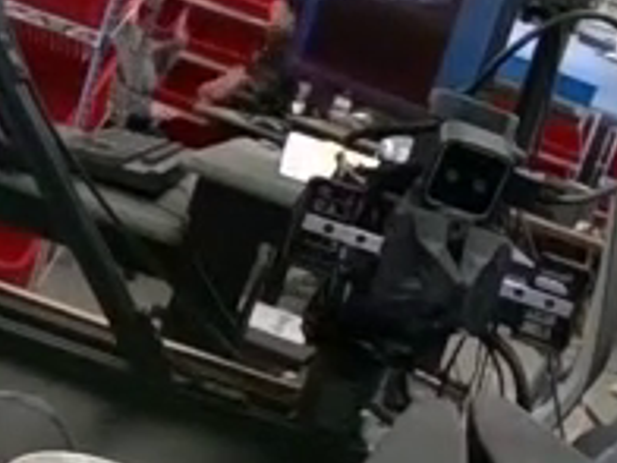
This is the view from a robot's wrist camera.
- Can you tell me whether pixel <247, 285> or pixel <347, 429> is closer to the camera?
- Pixel <347, 429>
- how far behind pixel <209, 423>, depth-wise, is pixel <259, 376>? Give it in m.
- 0.118 m
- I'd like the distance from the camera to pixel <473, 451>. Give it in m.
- 0.091 m
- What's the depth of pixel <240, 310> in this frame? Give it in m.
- 1.255 m
